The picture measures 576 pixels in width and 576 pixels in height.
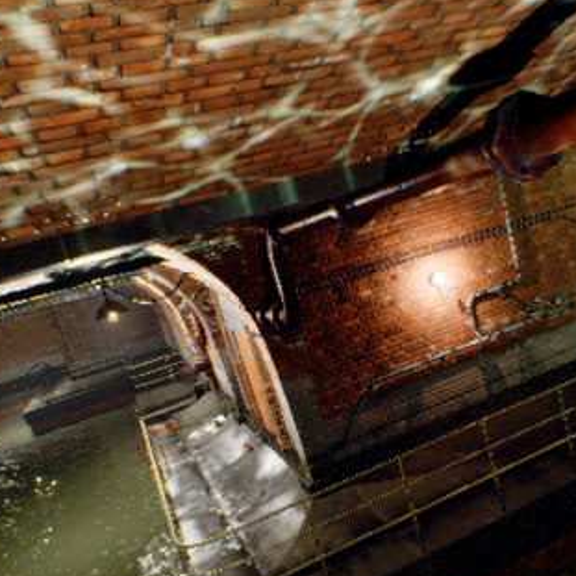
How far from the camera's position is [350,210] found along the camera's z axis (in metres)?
4.55

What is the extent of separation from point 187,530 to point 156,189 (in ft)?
26.5

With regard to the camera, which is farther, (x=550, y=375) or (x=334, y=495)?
(x=550, y=375)

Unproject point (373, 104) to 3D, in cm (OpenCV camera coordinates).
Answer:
(45, -90, 308)

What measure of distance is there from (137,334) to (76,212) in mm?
30292

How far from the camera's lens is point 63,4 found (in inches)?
65.0

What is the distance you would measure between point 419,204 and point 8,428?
3573 centimetres

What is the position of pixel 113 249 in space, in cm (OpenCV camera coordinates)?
(-94, -19, 346)

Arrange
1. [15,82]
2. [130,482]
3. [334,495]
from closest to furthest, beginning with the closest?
[15,82]
[334,495]
[130,482]

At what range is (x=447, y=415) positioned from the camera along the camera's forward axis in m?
9.42

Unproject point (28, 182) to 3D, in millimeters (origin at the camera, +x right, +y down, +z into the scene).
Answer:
(-1064, -418, 2709)

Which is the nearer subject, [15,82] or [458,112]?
[15,82]

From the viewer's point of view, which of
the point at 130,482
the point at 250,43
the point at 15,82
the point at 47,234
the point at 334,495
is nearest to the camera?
the point at 15,82

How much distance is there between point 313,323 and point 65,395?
2446 cm

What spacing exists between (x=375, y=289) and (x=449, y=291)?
130 cm

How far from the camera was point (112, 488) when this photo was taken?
2904 cm

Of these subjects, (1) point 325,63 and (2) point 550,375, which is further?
(2) point 550,375

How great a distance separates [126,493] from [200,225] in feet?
91.2

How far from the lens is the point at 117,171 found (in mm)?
2880

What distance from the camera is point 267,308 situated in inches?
325

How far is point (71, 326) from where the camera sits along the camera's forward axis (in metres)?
31.7

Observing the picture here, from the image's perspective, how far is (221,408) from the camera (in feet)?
52.5

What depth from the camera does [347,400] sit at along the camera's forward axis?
904 centimetres
